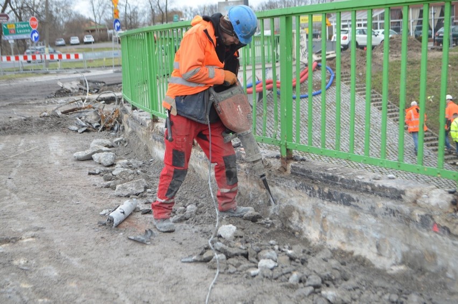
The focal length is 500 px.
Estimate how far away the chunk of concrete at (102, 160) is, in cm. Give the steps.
Edge pixels: (91, 157), (115, 158)
Real size ≈ 33.5 cm
Apparent size = √((115 - 91)² + (158 - 157)²) = 24 px
Distance = focal length · real size / apparent size = 500 · 33.5 / 24 = 697.9 cm
